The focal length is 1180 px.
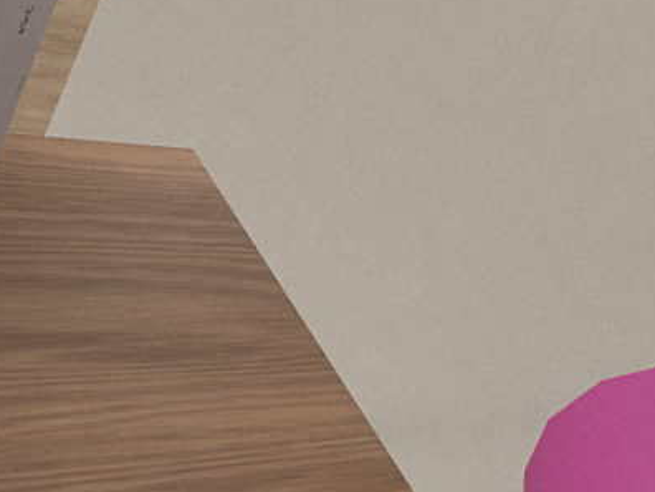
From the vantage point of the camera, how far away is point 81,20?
0.93 m

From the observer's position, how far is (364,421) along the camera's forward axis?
0.66 metres

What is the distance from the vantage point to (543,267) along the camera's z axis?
8.159 ft

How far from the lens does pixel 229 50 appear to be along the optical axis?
8.444 ft

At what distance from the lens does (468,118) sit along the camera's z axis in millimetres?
2911

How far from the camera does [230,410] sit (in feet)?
2.02
